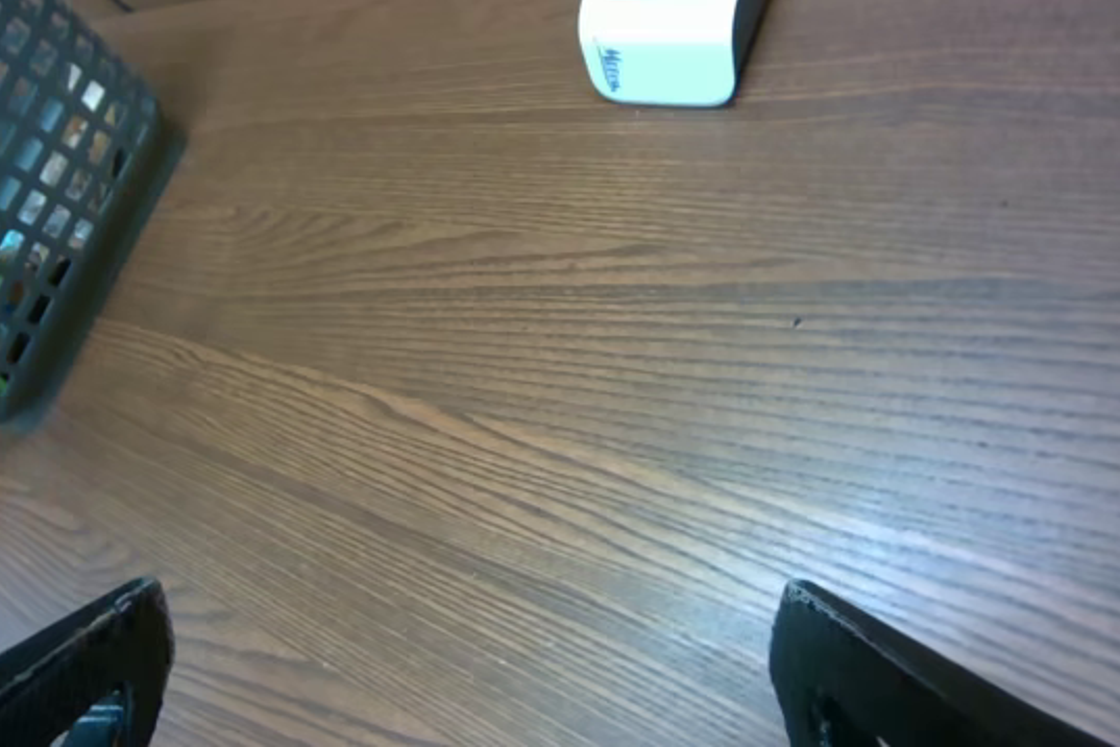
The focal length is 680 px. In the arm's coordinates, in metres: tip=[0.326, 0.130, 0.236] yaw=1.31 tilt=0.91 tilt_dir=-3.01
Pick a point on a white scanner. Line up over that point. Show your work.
White scanner: at (666, 44)
Where the gripper would land: (713, 637)
Offset right in the picture ~ 0.021 m (as if seen from straight overhead; perspective puts the point's pixel left of the landing spot)
Offset up in the picture ~ 0.297 m
Picture right, in the arm's axes = (cos(yaw), sin(yaw)) = (cos(1.31), sin(1.31)) = (0.258, 0.966)
Picture up, in the arm's axes = (-sin(yaw), cos(yaw)) = (-0.966, 0.258)
Move = offset right * picture right + offset up * picture up = 0.021 * (0.258, 0.966) + 0.297 * (-0.966, 0.258) = (-0.281, 0.097) m
Target = tip + move = (0.326, 0.130) + (-0.281, 0.097) = (0.045, 0.227) m
Distance to move = sqrt((-0.281)**2 + 0.097**2) = 0.297 m
Lined up before the move (within 0.02 m)? 0.297 >= 0.02, so no
